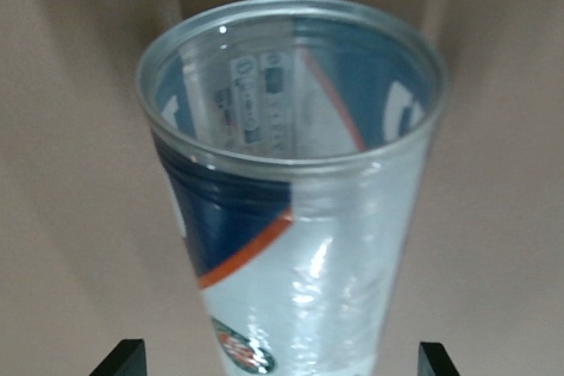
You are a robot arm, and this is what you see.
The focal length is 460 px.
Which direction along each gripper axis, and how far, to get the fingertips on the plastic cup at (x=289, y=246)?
6 millimetres right, 54 millimetres up and 53 millimetres back

